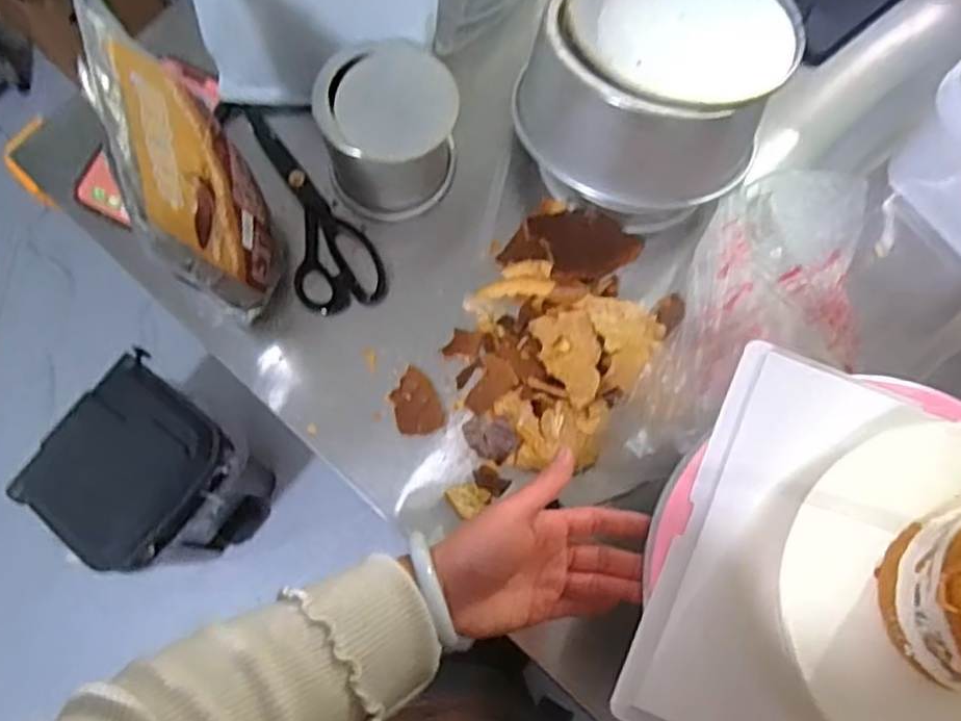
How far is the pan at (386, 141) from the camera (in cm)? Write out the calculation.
Opposite edges: (387, 40), (387, 220)
True size ≈ 15.1 cm
Apparent size = 220 − 40 = 180 px
Focal length ≈ 770 px
Depth = focal length × true size ÷ apparent size = 770 × 15.1 ÷ 180 = 64.6 cm
